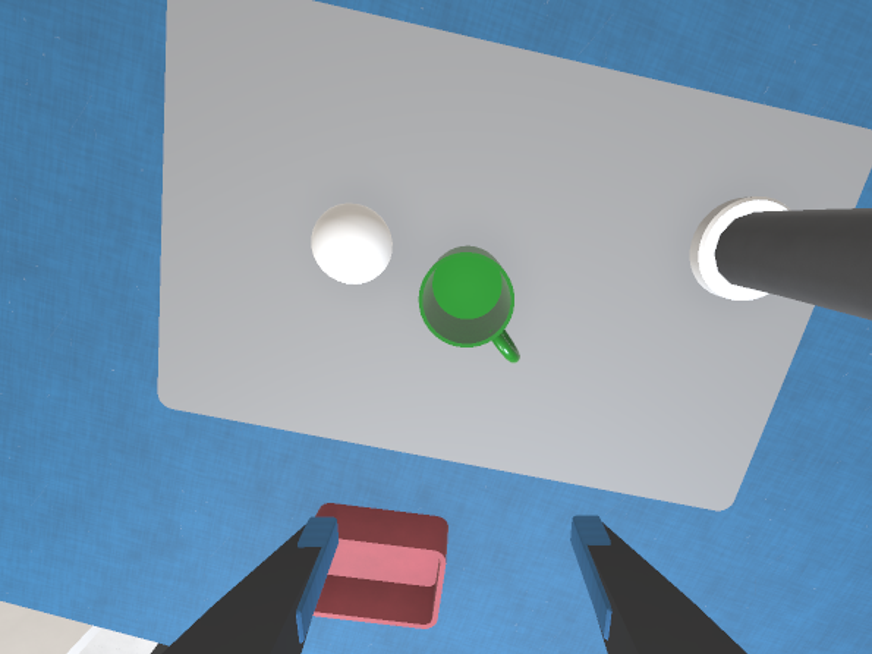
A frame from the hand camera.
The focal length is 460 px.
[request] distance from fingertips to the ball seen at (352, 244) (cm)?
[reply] about 29.3cm
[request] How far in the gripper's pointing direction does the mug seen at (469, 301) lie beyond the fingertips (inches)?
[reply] about 13.2in
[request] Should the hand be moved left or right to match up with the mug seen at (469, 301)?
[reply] right
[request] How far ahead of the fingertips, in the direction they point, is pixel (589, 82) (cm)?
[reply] about 34.0cm
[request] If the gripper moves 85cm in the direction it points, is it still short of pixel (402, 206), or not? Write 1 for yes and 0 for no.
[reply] 0
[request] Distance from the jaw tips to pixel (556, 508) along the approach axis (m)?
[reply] about 0.332m
